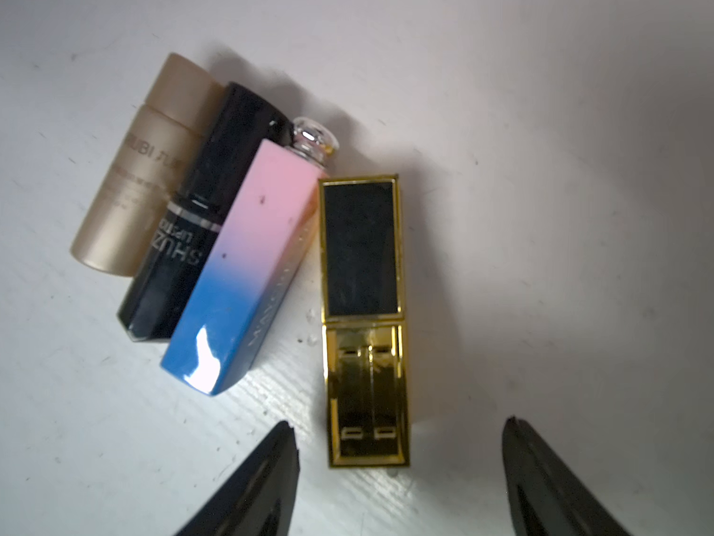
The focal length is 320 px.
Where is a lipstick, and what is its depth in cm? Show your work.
Position in the image: (364, 326)
Edges: (322, 322), (404, 320)
Apparent size = sqrt((404 - 322)^2 + (322 - 320)^2) = 82 px
Real size: about 2.2 cm
Distance from the camera = focal length * real size / apparent size = 320 * 2.2 / 82 = 8.6 cm
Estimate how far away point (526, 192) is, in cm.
10.7
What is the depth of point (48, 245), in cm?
11.2
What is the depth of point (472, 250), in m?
0.108
